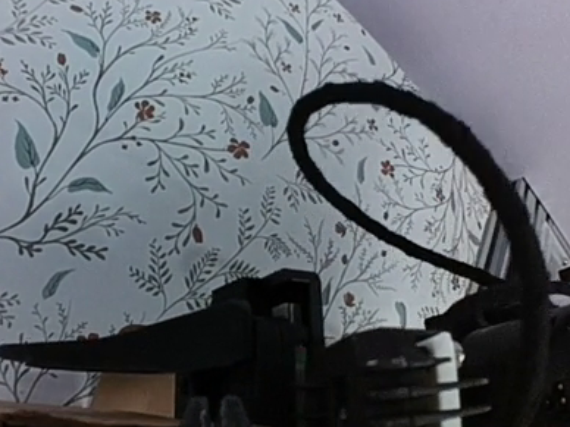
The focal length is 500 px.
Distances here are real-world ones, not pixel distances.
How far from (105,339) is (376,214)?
32.1cm

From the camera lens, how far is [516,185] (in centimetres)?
63.4

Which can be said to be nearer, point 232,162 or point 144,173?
point 144,173

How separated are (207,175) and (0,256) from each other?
0.151 meters

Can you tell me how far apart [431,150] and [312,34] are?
6.92 inches

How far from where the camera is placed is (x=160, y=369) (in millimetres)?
142

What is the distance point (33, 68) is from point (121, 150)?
83mm

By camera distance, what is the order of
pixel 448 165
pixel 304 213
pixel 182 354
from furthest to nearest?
1. pixel 448 165
2. pixel 304 213
3. pixel 182 354

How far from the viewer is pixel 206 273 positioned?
317 millimetres

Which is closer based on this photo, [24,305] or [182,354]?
[182,354]

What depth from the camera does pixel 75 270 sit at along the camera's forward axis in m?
0.267

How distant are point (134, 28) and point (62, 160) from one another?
13.0cm

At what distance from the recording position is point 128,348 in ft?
0.467

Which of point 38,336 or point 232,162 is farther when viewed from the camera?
point 232,162

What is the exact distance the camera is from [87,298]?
0.266m

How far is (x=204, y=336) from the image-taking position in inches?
5.91

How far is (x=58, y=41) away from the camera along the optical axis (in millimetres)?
307

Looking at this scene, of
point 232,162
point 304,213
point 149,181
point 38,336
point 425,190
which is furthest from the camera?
point 425,190

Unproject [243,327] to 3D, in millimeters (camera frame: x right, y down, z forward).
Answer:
(-13, 36, 154)

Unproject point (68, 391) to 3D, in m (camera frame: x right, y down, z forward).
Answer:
(-0.113, 0.099, 0.242)

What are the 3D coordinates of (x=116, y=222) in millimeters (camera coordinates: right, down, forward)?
(-102, 6, 292)

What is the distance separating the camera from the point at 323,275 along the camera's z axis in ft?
1.226

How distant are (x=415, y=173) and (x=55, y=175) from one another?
340 millimetres
